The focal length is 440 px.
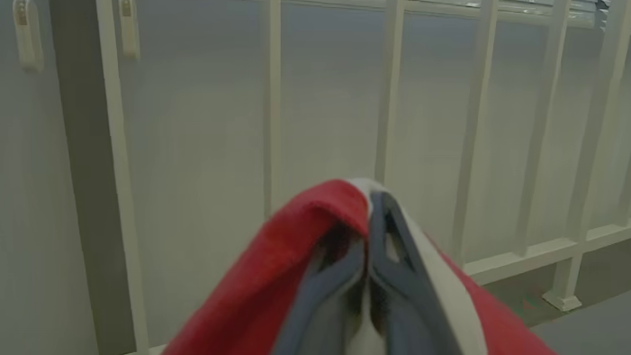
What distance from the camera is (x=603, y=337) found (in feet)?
1.382

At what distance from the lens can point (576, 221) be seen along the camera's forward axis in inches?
39.81

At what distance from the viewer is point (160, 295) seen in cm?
73.7

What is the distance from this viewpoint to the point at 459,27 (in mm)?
771

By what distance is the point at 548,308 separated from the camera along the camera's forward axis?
3.478 feet

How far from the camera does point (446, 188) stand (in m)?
0.896

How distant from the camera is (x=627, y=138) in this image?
1081 millimetres

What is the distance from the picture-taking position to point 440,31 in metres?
0.763
